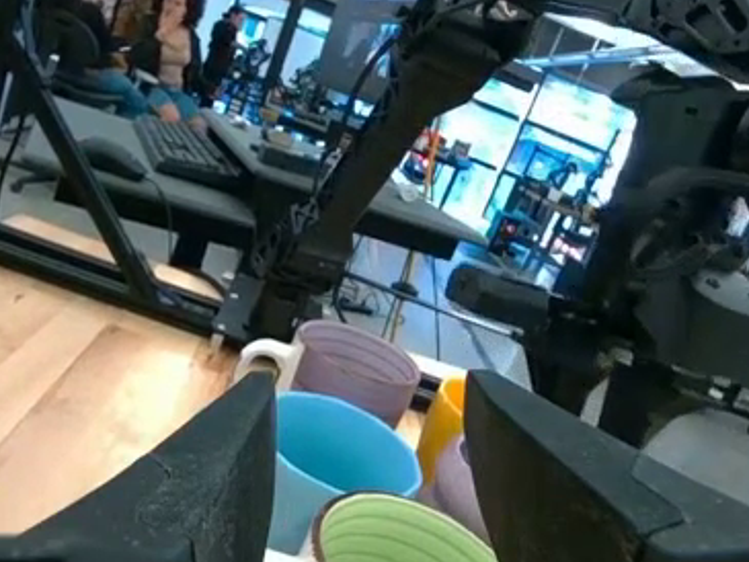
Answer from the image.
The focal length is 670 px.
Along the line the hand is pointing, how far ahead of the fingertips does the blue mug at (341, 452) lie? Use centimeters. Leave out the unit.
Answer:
21.3
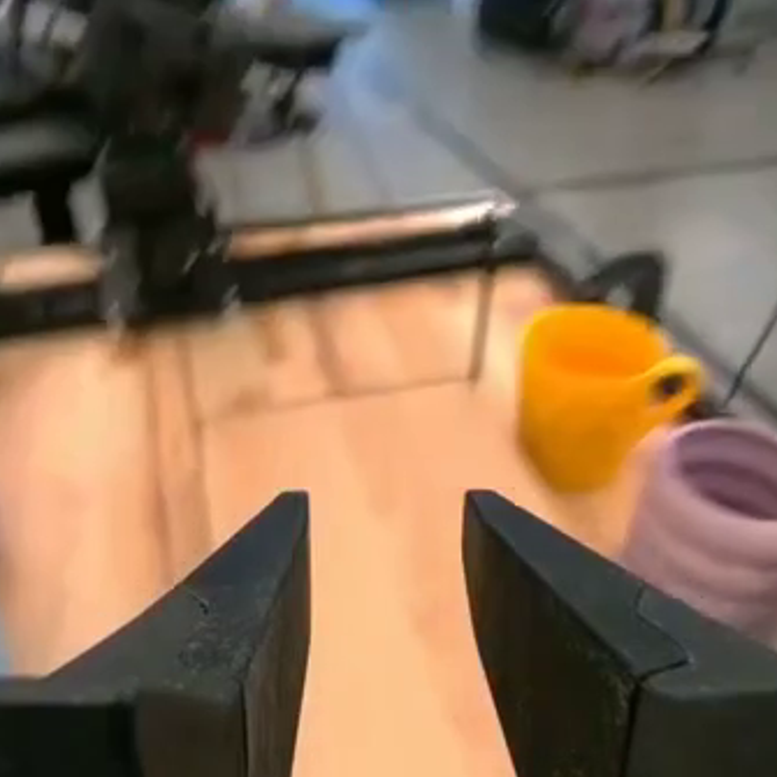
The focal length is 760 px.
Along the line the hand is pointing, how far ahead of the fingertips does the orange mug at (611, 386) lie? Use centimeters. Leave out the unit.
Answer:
32.5
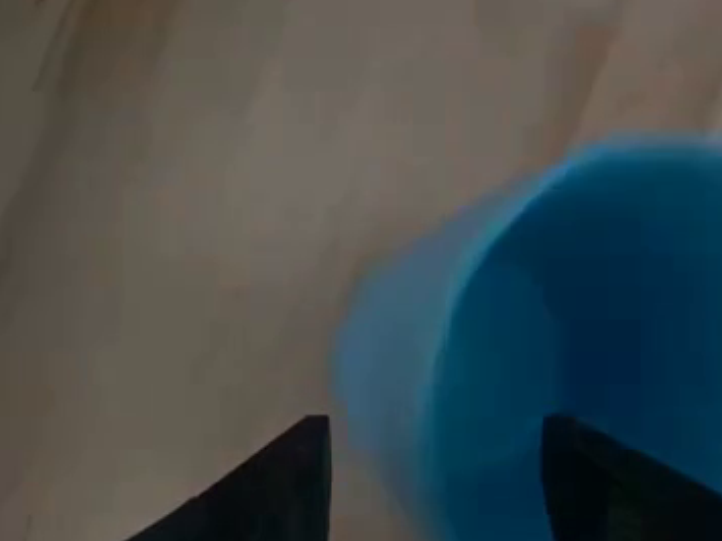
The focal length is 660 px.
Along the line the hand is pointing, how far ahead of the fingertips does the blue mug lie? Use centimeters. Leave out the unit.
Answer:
4.3
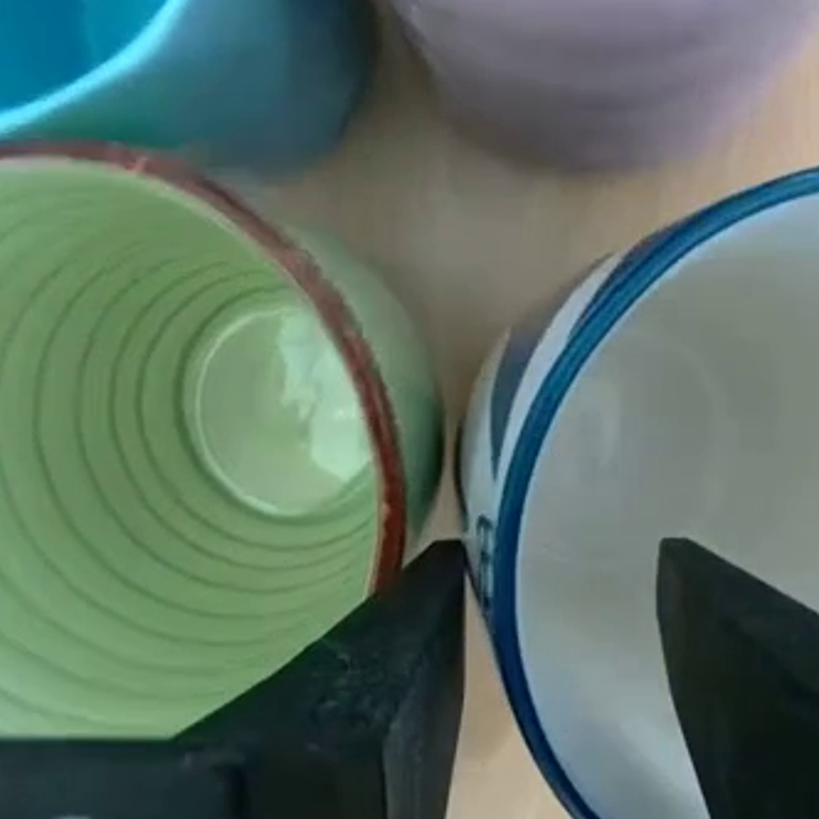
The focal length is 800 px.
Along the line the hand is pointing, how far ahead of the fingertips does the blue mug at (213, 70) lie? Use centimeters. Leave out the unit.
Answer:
3.9
